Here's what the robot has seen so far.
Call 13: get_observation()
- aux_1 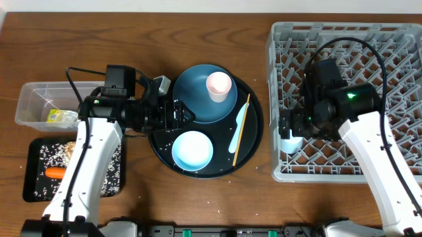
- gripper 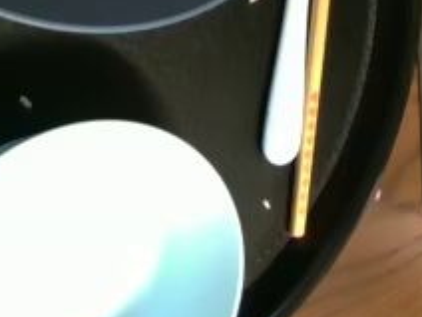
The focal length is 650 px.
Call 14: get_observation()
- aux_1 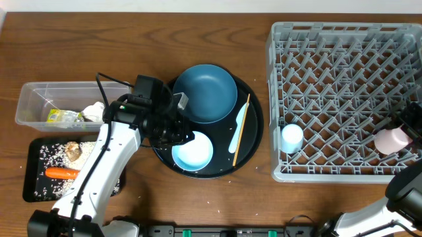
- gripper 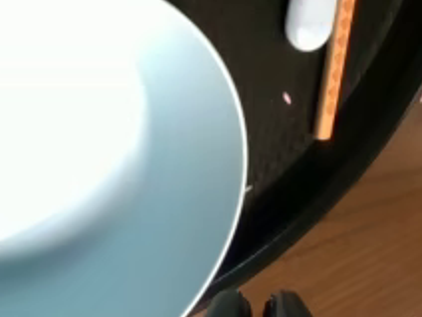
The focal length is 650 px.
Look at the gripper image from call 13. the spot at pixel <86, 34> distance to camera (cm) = 25
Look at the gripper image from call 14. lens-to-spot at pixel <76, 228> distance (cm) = 22
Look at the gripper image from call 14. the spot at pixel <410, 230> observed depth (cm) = 33
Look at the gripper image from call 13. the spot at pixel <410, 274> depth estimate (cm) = 40
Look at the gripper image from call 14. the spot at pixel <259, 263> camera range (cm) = 25
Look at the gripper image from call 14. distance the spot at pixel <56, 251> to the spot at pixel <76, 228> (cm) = 1
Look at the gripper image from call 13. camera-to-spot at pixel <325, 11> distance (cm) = 30
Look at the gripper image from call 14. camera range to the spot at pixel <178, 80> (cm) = 20
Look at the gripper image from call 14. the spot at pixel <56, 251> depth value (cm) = 22
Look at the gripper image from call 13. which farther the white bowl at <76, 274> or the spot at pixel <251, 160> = spot at pixel <251, 160>
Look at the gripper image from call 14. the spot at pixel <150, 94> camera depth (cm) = 21
